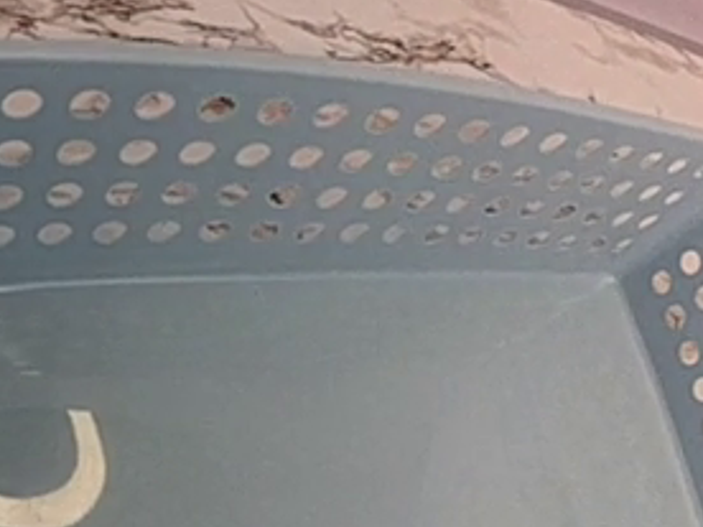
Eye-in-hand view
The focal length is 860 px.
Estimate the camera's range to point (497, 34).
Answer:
The depth is 0.406m.
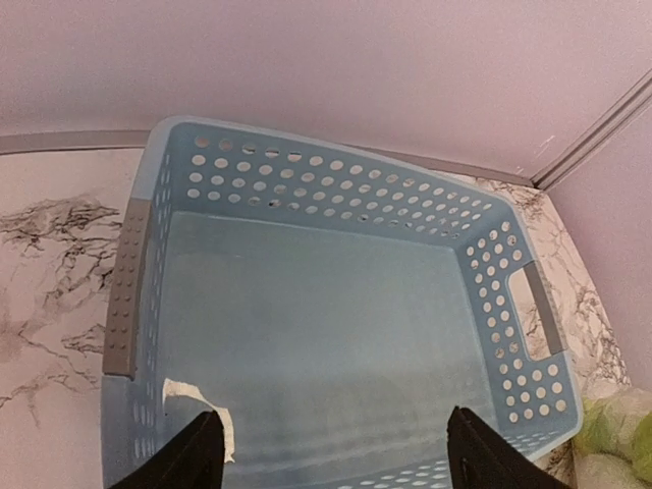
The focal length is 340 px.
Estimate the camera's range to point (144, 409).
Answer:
The depth is 0.127m.
